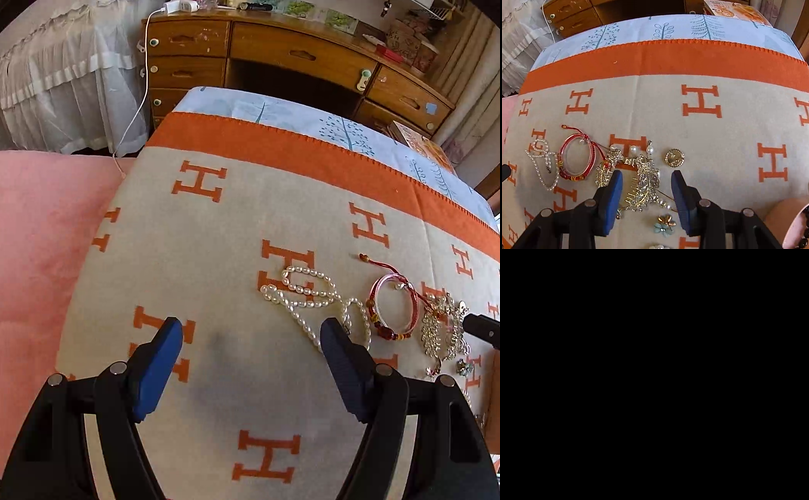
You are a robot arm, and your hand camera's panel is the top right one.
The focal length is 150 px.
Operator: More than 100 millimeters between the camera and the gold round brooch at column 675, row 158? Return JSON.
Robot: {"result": true}
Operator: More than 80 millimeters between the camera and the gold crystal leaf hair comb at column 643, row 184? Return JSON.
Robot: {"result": true}
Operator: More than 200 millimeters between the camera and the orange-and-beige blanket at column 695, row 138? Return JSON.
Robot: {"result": false}
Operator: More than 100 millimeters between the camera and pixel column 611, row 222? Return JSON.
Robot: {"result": false}
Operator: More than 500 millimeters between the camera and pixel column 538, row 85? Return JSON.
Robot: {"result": false}
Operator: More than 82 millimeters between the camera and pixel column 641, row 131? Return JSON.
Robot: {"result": true}
